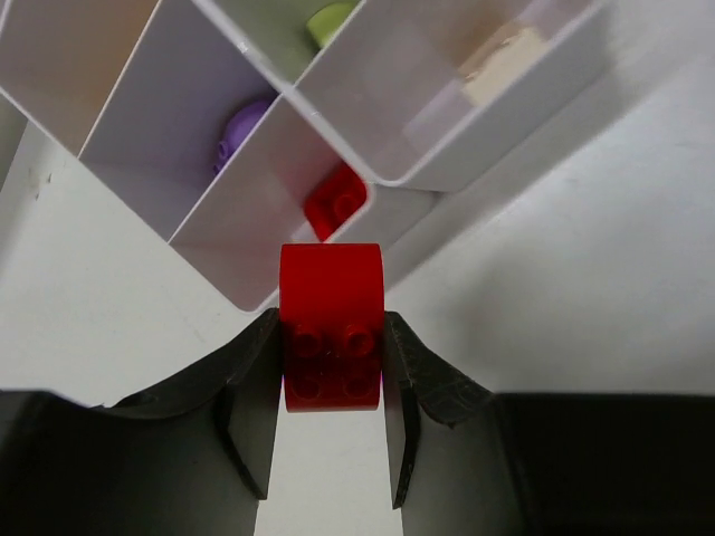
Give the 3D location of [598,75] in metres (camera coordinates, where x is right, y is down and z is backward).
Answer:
(0.106, -0.084, -0.184)

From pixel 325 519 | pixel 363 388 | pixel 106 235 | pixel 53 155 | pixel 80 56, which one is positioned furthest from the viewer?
pixel 53 155

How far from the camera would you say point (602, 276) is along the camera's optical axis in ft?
0.63

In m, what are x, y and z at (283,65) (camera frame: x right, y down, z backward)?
(-0.025, -0.078, -0.164)

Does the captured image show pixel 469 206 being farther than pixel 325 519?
No

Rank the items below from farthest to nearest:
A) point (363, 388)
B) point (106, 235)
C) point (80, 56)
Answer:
point (106, 235)
point (80, 56)
point (363, 388)

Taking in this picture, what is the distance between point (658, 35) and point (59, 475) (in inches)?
9.15

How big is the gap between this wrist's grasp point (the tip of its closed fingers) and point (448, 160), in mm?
75

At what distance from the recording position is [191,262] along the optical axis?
209 millimetres

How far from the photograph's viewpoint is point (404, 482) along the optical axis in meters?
0.08

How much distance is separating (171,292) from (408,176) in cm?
25.7

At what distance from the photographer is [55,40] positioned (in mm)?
193

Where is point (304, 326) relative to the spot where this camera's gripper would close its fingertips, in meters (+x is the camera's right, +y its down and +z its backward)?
(-0.008, 0.000, 0.017)

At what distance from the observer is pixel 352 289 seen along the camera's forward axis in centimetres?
13.4

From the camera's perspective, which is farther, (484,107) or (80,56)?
(80,56)

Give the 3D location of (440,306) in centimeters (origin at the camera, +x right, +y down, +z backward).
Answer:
(4.9, 1.8, -23.3)

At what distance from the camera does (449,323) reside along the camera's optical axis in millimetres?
231

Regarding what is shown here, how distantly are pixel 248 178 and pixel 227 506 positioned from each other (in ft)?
0.47

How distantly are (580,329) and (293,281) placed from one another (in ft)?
0.46

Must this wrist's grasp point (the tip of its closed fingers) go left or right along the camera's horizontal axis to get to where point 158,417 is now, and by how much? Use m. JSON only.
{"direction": "left", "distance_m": 0.019}

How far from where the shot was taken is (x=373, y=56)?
16.4 centimetres

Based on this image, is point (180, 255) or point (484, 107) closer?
point (484, 107)

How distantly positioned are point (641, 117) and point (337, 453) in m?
0.24

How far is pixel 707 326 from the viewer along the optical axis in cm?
17.4

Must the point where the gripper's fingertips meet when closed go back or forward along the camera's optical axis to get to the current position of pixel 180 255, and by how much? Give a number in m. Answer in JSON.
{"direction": "forward", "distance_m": 0.057}

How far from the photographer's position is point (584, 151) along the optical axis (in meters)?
0.19

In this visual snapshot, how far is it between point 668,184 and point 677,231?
1.9cm
